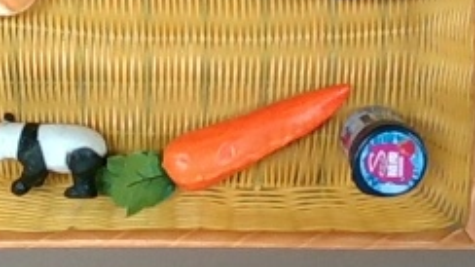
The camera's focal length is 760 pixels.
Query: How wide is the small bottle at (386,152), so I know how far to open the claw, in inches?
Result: 1.9
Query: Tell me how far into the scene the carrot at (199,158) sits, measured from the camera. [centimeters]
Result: 52.6
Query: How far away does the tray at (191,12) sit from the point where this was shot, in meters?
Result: 0.548
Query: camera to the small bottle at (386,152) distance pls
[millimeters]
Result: 475
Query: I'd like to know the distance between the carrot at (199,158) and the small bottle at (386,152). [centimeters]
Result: 13.2
